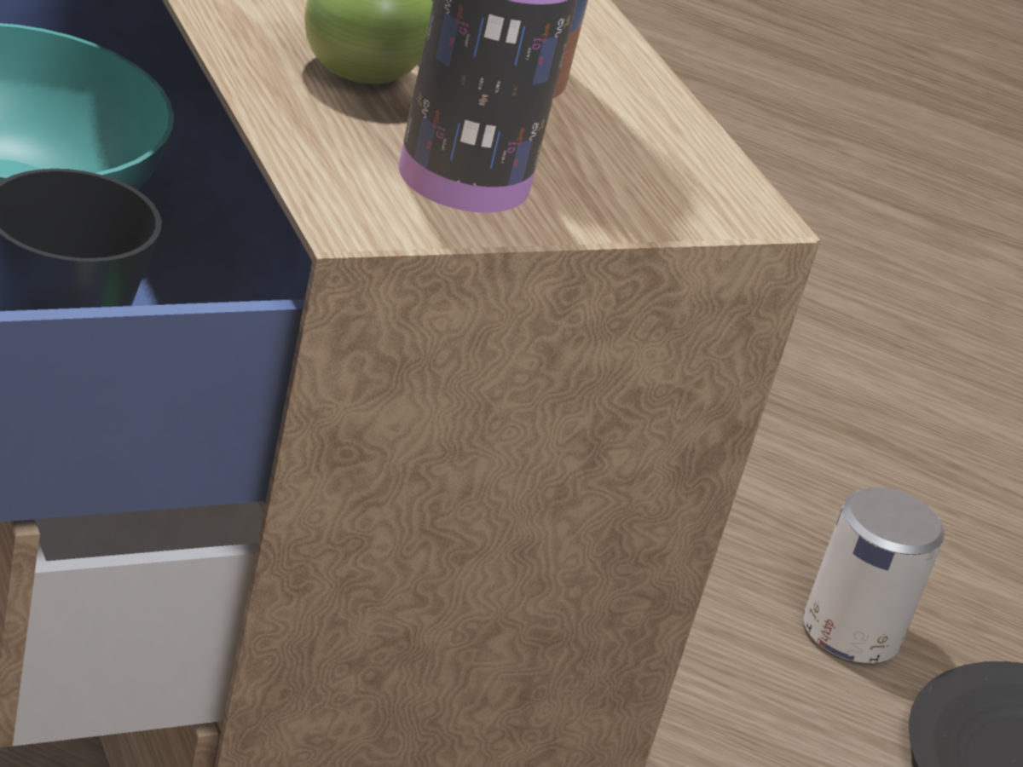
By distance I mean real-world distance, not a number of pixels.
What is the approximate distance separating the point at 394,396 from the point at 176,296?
0.682 feet

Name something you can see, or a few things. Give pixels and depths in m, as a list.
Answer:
- cup (72, 230): 1.272 m

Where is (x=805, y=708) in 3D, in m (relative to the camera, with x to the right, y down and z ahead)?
(0.204, 0.226, 1.631)

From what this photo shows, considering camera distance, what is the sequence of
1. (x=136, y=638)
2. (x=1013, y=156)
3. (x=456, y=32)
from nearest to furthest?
(x=456, y=32), (x=136, y=638), (x=1013, y=156)

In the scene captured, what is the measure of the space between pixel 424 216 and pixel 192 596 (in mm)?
234

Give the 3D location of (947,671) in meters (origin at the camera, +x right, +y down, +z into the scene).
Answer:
(0.311, 0.205, 1.673)

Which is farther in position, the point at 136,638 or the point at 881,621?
the point at 881,621

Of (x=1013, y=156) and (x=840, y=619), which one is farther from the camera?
(x=1013, y=156)

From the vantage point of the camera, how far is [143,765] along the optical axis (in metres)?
1.37

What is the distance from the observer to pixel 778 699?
5.360 feet

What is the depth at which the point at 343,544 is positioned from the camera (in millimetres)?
1213

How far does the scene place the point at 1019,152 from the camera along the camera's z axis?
8.042 ft

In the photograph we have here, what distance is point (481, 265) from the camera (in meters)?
1.14

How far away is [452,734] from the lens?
52.52 inches

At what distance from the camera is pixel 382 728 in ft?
4.29

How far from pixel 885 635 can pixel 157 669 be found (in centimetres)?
63.1

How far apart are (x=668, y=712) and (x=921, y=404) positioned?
51.1 centimetres

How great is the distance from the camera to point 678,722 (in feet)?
5.22
